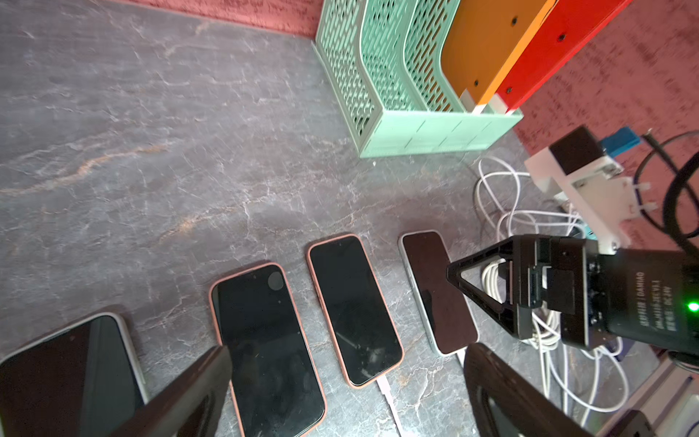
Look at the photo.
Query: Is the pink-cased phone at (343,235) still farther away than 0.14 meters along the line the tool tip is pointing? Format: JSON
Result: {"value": true}
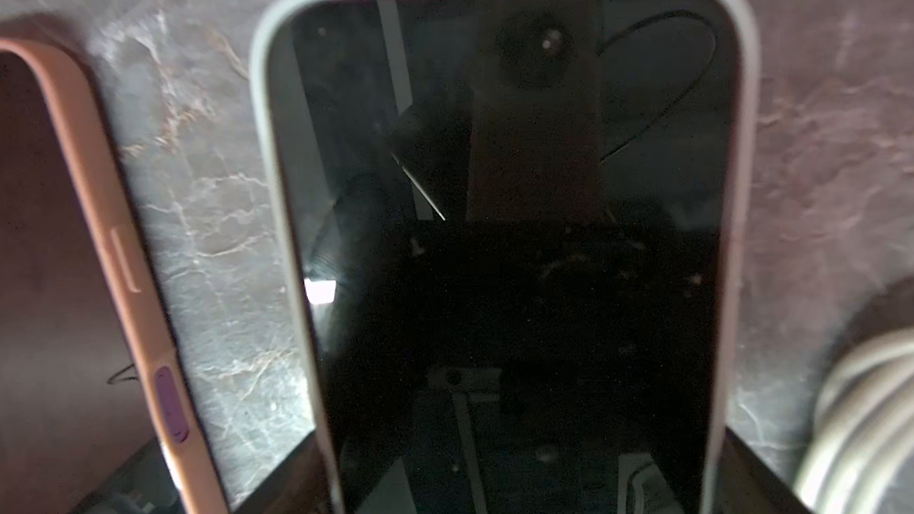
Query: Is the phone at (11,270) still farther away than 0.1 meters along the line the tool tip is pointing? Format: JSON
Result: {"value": false}
